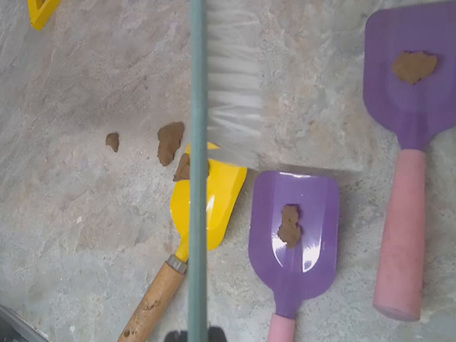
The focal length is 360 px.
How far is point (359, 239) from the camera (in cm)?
26.3
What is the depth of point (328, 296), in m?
0.27
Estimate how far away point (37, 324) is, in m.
0.43
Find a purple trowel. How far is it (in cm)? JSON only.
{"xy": [422, 108], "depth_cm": 25.6}
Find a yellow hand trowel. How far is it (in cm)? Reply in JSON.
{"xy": [227, 177], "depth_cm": 31.4}
